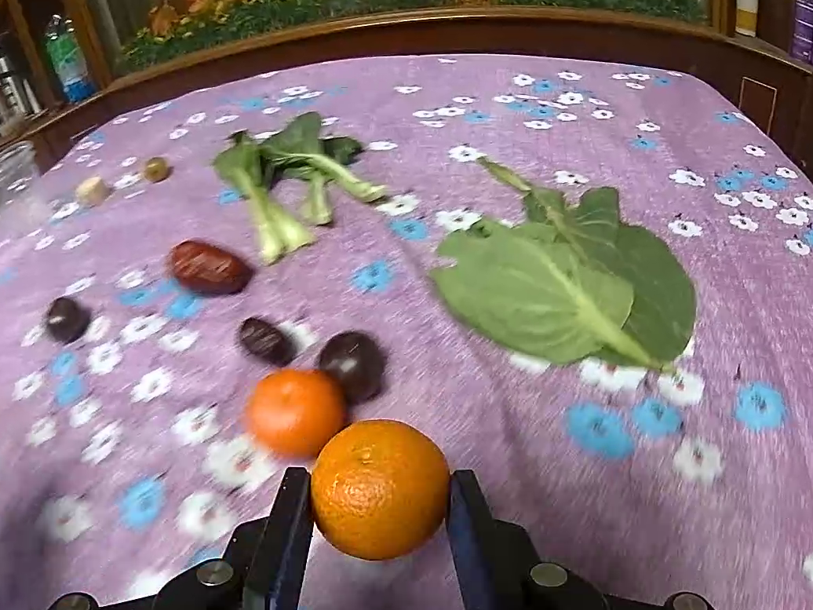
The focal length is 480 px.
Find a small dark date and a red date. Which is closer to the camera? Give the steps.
Small dark date: pixel (265, 340), depth ≈ 20.1 cm
Red date: pixel (210, 269), depth ≈ 24.0 cm
Comparison: 20.1 < 24.0
Closer to the camera: small dark date
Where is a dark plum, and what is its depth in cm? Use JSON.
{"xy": [353, 365], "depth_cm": 17.9}
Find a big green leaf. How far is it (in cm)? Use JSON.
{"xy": [571, 286], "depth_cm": 19.5}
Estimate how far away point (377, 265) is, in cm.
24.3
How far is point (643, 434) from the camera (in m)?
0.157
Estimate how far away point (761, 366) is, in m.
0.163
